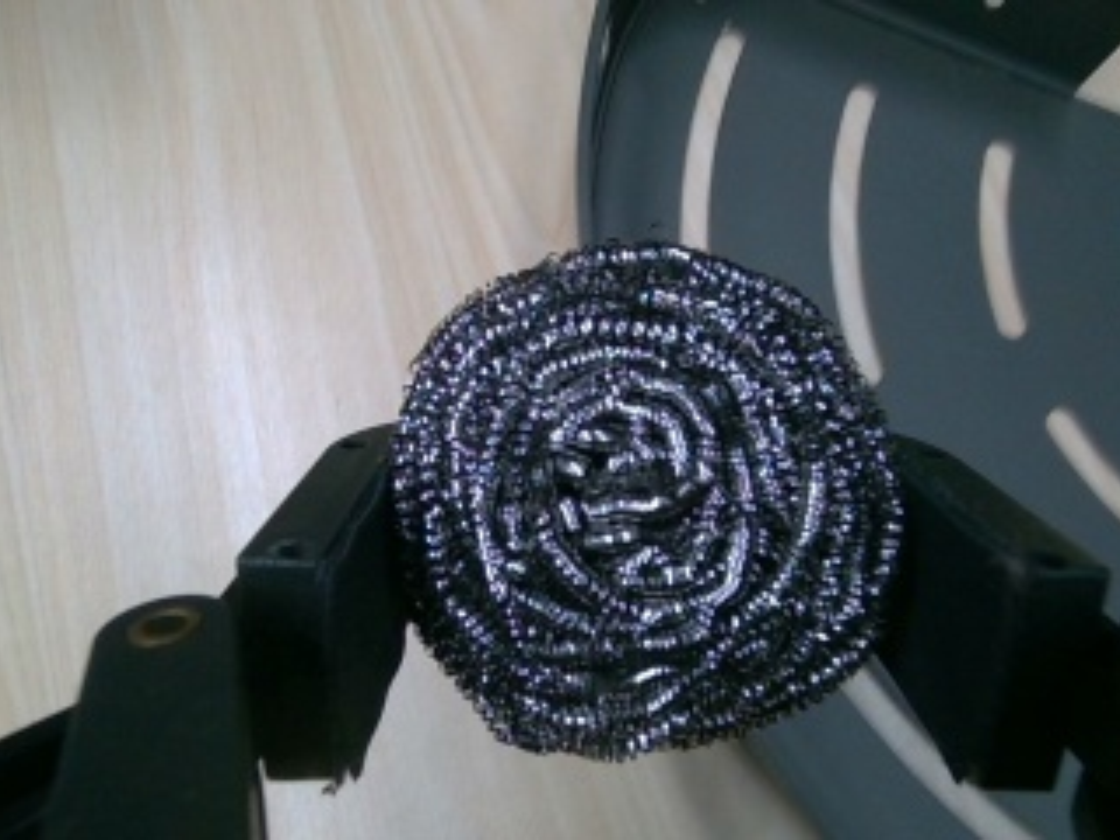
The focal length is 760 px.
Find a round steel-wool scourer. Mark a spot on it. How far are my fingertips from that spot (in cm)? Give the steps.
Where the fingertips would meet: at (614, 478), depth: about 11.2 cm
Round steel-wool scourer: at (645, 481), depth: about 6.6 cm
Forward = object depth - fingertip depth = 6.6 - 11.2 = -4.6 cm
Right of the fingertips: about -0.1 cm
Down from the fingertips: about -0.3 cm
Total distance = sqrt(forward^2 + right^2 + down^2) = sqrt((-4.6)^2 + (-0.1)^2 + (-0.3)^2) = 4.6 cm
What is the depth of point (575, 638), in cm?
6.4
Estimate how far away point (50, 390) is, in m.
0.20
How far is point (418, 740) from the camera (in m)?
0.18
